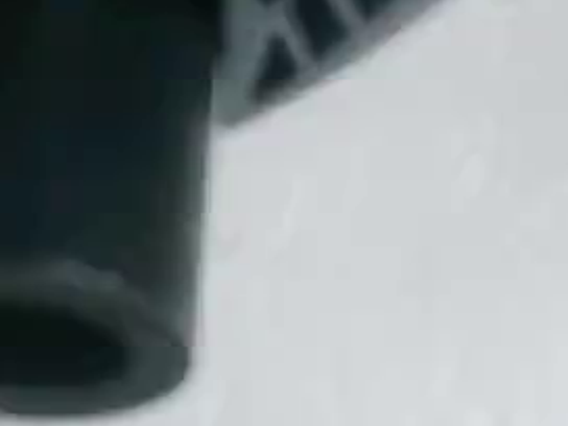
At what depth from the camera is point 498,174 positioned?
29.1cm

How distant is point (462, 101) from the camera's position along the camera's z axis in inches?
11.46

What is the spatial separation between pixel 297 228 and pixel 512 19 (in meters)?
0.092

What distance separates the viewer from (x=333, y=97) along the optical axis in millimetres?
288

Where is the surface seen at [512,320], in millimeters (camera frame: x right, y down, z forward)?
(71, 34, 291)

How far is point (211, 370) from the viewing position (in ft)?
0.935

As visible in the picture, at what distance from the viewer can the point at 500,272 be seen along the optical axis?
0.291 meters

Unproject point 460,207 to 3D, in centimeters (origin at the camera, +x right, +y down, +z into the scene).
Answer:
(5.5, -0.2, 29.1)

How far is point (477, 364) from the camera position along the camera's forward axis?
290mm

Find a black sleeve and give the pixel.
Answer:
(36, 197)

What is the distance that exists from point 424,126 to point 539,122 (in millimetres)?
36

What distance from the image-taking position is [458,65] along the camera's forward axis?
291mm

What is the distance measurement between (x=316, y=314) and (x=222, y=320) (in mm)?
29

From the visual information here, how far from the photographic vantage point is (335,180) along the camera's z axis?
28.8cm

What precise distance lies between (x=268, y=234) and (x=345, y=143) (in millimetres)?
37
